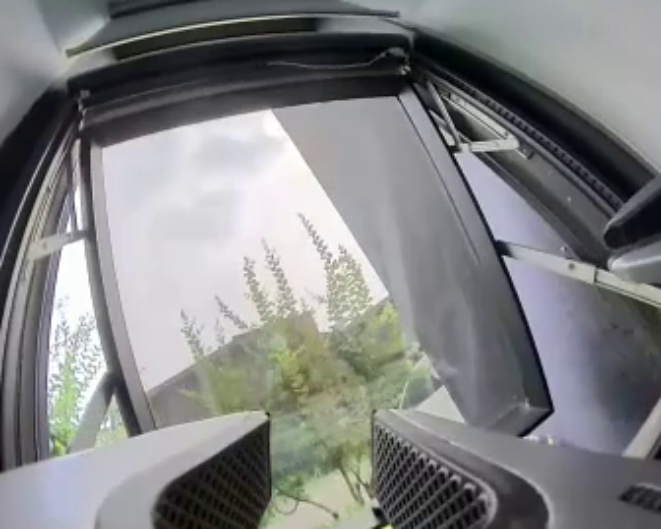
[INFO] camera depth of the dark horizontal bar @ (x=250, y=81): 49 centimetres.
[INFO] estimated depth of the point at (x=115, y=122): 43 centimetres.
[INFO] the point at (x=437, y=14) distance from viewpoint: 52 centimetres.
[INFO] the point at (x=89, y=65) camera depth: 41 centimetres.
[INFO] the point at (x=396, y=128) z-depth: 61 centimetres.
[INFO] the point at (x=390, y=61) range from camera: 57 centimetres.
